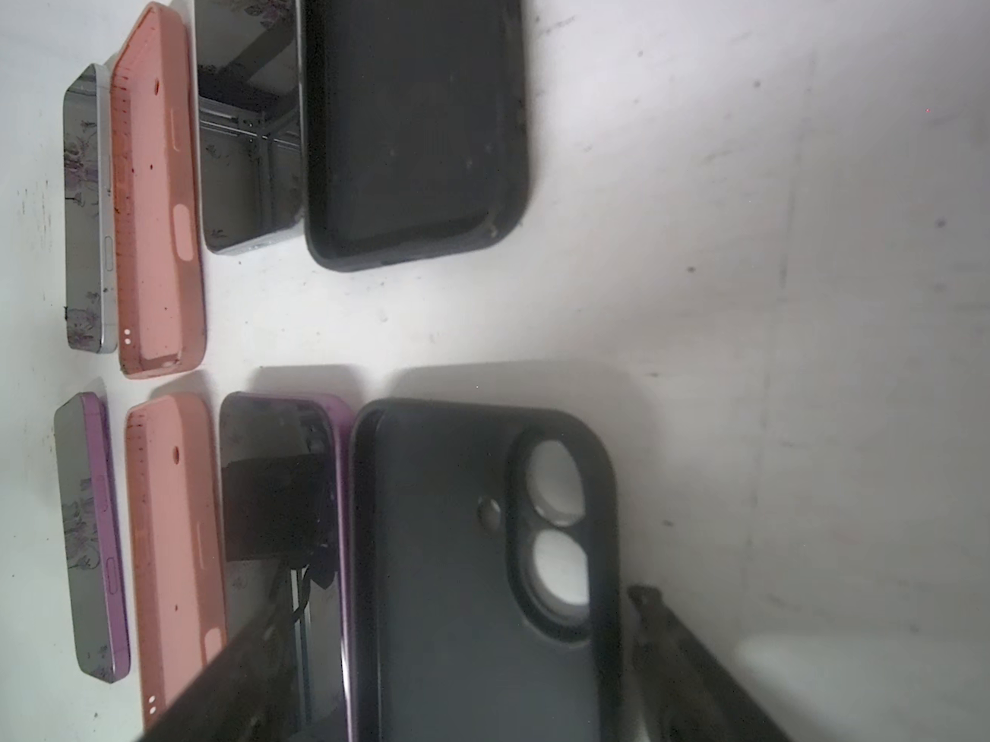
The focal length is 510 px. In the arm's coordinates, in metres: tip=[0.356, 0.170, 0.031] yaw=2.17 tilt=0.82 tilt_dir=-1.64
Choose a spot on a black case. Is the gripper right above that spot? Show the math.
Black case: at (485, 693)
Where the gripper would land: (519, 584)
Gap right in the image ≈ -0.009 m
Gap up in the image ≈ -0.026 m
Image right, in the arm's axes = (cos(yaw), sin(yaw)) = (cos(2.17), sin(2.17)) = (-0.564, 0.826)
Image up, in the arm's axes = (-sin(yaw), cos(yaw)) = (-0.826, -0.564)
Move = gap right × image right + gap up × image up = -0.009 × (-0.564, 0.826) + (-0.026) × (-0.826, -0.564) = (0.027, 0.007) m
Goal = tip + move = (0.356, 0.170) + (0.027, 0.007) = (0.383, 0.177) m
Length of the move = √(0.027² + 0.007²) = 0.028 m
Lined up (within 0.02 m)? 0.028 ≥ 0.02, so no
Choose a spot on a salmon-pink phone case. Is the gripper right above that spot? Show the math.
Salmon-pink phone case: at (146, 357)
Where the gripper would land: (519, 584)
Gap right in the image ≈ -0.219 m
Gap up in the image ≈ 0.042 m
Image right, in the arm's axes = (cos(yaw), sin(yaw)) = (cos(2.17), sin(2.17)) = (-0.564, 0.826)
Image up, in the arm's axes = (-sin(yaw), cos(yaw)) = (-0.826, -0.564)
Move = gap right × image right + gap up × image up = -0.219 × (-0.564, 0.826) + 0.042 × (-0.826, -0.564) = (0.089, -0.205) m
Goal = tip + move = (0.356, 0.170) + (0.089, -0.205) = (0.445, -0.035) m
Length of the move = √(0.089² + (-0.205)²) = 0.223 m
Lined up (within 0.02 m)? 0.223 ≥ 0.02, so no
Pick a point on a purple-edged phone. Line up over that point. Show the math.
Purple-edged phone: at (80, 421)
Where the gripper would land: (519, 584)
Gap right in the image ≈ -0.289 m
Gap up in the image ≈ 0.007 m
Image right, in the arm's axes = (cos(yaw), sin(yaw)) = (cos(2.17), sin(2.17)) = (-0.564, 0.826)
Image up, in the arm's axes = (-sin(yaw), cos(yaw)) = (-0.826, -0.564)
Move = gap right × image right + gap up × image up = -0.289 × (-0.564, 0.826) + 0.007 × (-0.826, -0.564) = (0.157, -0.243) m
Goal = tip + move = (0.356, 0.170) + (0.157, -0.243) = (0.513, -0.073) m
Length of the move = √(0.157² + (-0.243)²) = 0.289 m
Lined up to begin with (within 0.02 m)? 0.289 ≥ 0.02, so no
